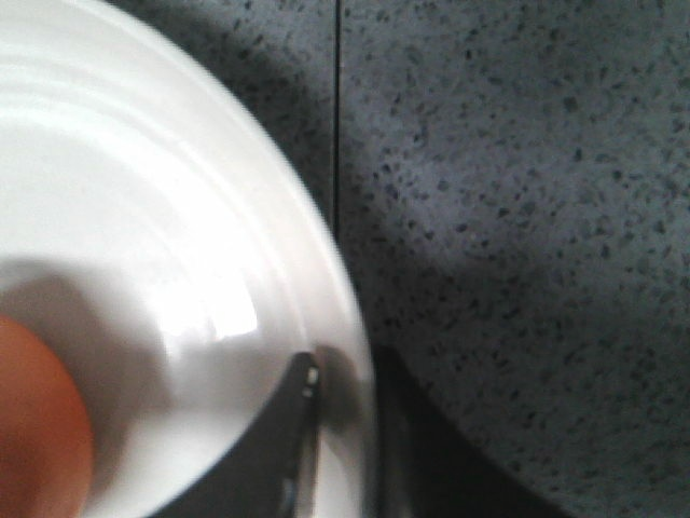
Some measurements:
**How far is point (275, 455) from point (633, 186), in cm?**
Straight line: 9.9 cm.

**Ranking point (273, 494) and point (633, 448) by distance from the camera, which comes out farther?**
That's point (633, 448).

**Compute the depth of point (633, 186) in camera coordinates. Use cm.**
Estimated at 12.2 cm.

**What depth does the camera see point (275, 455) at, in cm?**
I'd say 7.5 cm.

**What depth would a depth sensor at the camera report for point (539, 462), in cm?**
12.9 cm, roughly.

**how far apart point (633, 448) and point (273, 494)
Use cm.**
Just about 10.0 cm.

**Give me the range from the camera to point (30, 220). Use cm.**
Approximately 13.3 cm.

